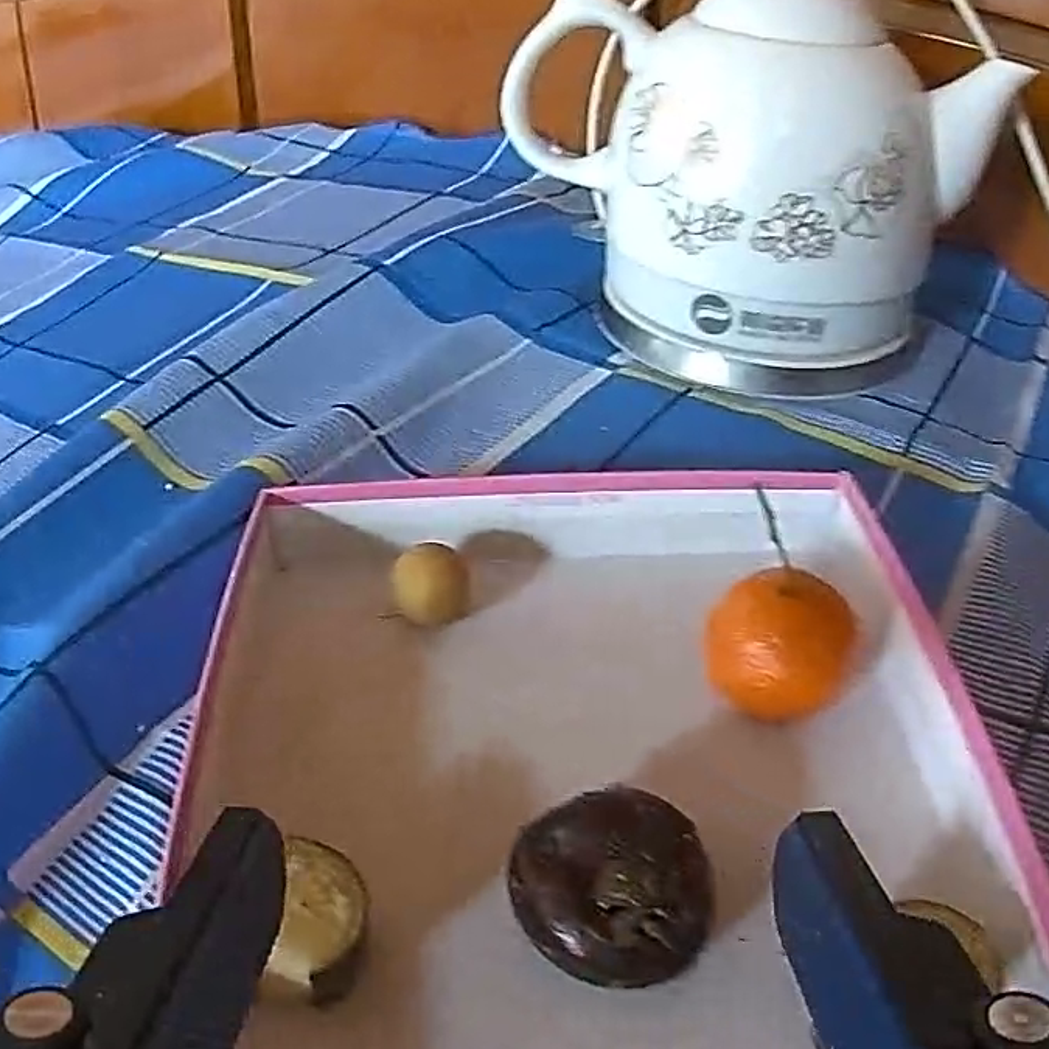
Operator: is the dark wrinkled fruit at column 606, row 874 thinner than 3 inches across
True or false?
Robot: True.
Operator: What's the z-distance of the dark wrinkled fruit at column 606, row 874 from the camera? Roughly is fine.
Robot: I'd say 8 inches.
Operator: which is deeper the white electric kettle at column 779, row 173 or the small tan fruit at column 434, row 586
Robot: The white electric kettle is further away.
